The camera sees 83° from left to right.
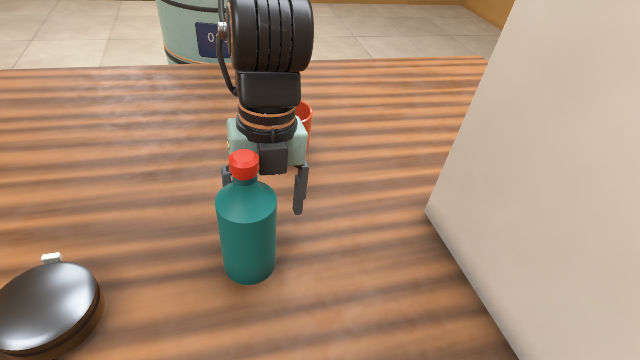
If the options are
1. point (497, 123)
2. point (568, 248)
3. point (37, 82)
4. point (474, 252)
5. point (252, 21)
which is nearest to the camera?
point (252, 21)

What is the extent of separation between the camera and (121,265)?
461 mm

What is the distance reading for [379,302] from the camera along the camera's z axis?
0.458 m

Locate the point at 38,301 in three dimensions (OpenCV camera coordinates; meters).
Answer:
(-0.291, 0.126, 0.372)

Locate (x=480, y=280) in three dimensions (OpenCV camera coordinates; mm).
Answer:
(210, 131, 470)

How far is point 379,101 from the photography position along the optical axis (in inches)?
32.83

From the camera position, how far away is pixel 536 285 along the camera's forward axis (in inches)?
15.11

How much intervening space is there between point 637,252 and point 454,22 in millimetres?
4110

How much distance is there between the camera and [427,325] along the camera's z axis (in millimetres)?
442

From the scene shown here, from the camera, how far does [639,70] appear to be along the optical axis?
26.9cm

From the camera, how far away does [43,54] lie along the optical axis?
246.4 cm

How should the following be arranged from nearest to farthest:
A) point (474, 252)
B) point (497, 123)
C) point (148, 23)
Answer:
point (497, 123)
point (474, 252)
point (148, 23)

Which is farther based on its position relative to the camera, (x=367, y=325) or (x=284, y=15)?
(x=367, y=325)

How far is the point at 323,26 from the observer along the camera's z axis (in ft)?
11.039

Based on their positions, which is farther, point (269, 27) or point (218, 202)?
point (218, 202)

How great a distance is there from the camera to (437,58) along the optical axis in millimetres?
1051

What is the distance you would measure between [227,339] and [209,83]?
0.593 metres

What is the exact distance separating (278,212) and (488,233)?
29.4cm

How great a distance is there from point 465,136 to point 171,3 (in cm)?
80.4

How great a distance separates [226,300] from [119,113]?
0.471m

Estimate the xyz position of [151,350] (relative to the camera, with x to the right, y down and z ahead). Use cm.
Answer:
(-18.3, 18.5, 39.0)

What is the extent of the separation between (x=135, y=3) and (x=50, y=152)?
339.9 cm

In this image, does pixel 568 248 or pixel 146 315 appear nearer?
pixel 568 248
